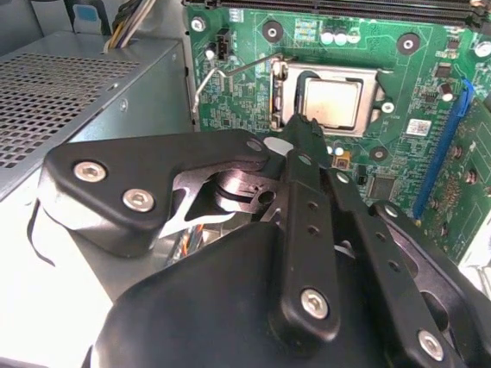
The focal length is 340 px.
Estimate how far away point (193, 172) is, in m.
0.09
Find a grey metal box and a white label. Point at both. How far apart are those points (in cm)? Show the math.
Grey metal box: at (66, 91), depth ≈ 15.8 cm
White label: at (418, 127), depth ≈ 21.6 cm
Offset in the image plane ≈ 19.0 cm
Depth offset = 21.6 - 15.8 = 5.8 cm
Total distance = √(offset in the image plane² + depth offset²) = √(19.0² + 5.8²) = 19.9 cm
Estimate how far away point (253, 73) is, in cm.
21.3
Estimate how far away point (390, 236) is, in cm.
9.8
